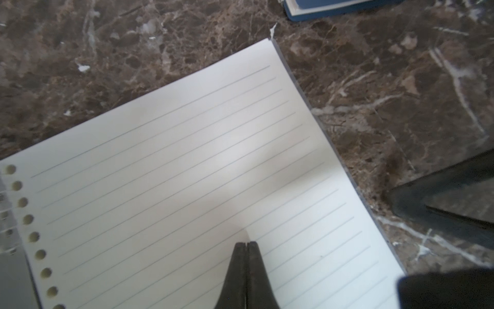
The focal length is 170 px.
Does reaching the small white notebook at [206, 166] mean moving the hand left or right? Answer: Left
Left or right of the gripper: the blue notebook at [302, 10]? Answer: Right
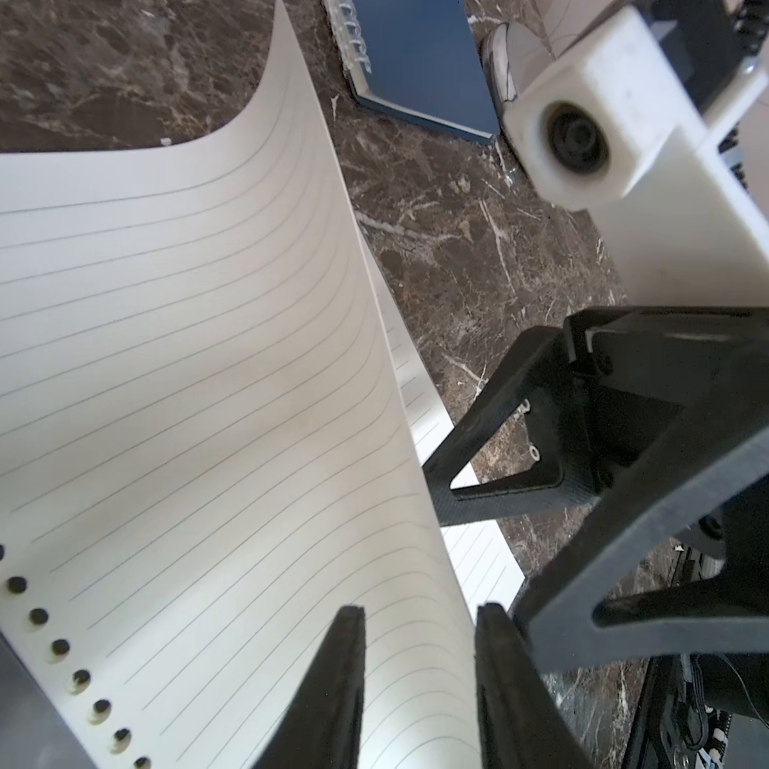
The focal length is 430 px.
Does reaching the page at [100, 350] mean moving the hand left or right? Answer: Left
